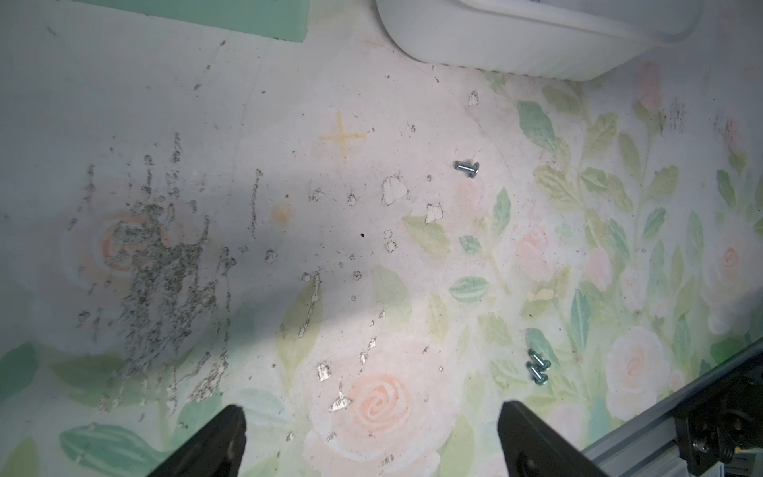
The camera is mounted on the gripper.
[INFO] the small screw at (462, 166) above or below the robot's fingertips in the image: above
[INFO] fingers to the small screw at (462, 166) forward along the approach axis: 14.9cm
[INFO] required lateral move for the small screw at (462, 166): right
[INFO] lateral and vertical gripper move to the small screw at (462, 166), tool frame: right 6.7cm, up 5.0cm
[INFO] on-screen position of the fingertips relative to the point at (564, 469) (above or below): above
